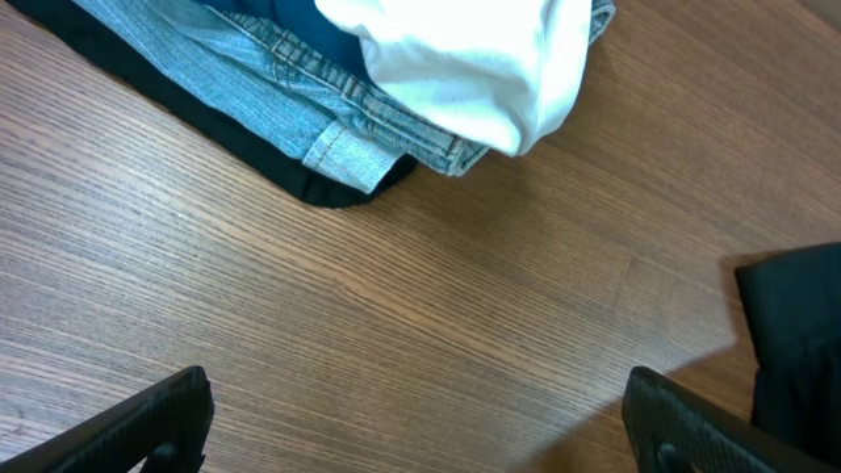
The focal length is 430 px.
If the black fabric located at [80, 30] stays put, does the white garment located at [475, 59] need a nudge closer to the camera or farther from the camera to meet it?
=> farther
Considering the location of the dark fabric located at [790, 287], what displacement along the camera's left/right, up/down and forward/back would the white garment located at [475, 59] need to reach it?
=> right: 25.1 centimetres, down: 8.6 centimetres, forward: 18.4 centimetres
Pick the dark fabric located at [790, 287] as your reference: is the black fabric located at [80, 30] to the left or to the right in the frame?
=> left
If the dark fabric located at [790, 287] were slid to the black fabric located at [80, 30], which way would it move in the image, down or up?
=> up
